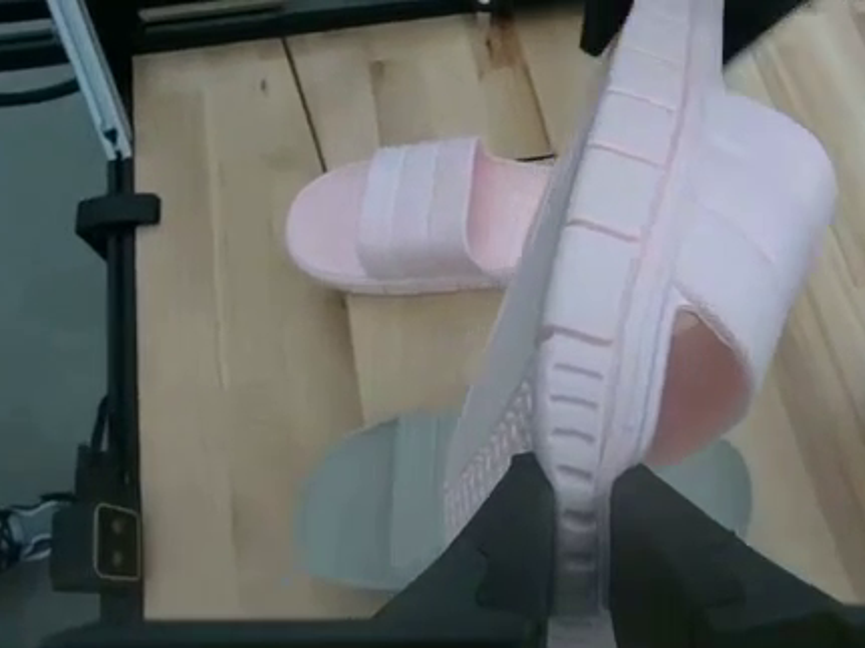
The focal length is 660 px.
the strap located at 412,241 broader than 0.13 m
nope
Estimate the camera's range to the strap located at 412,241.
39.6 cm
